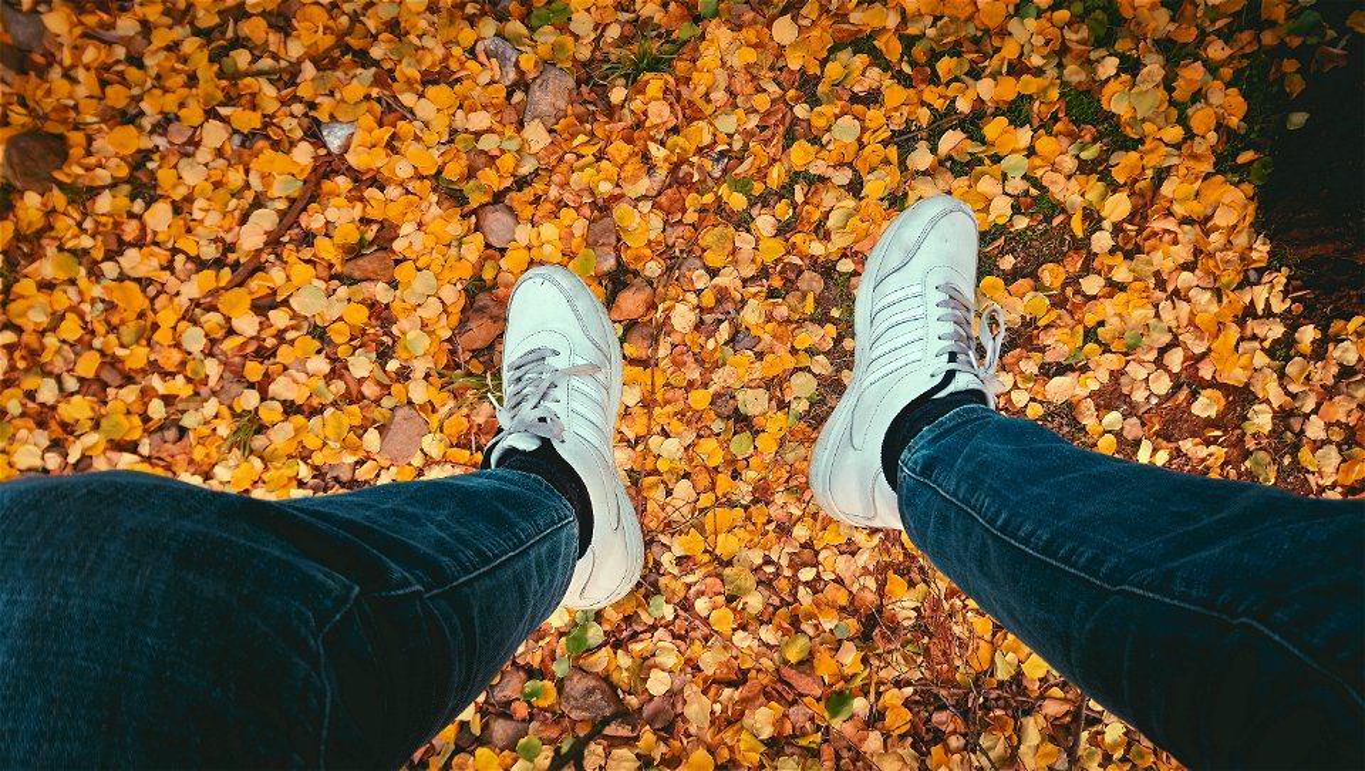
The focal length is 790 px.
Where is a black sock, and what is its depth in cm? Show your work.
Location: (556, 480)
Edges: (509, 447), (592, 519)
Apparent span = sqrt((592 - 509)**2 + (519 - 447)**2) = 110 px
Actual span ~ 8.5 cm
Distance from the camera = focal length * actual span / apparent span = 790 * 8.5 / 110 = 61.0 cm
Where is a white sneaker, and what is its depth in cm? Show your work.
Location: (570, 416)
Edges: (536, 268), (613, 601)
Apparent span = sqrt((613 - 536)**2 + (601 - 268)**2) = 342 px
Actual span ~ 28.8 cm
Distance from the camera = focal length * actual span / apparent span = 790 * 28.8 / 342 = 66.5 cm
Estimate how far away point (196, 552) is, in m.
0.33
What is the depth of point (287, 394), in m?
0.69
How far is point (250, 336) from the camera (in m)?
0.70
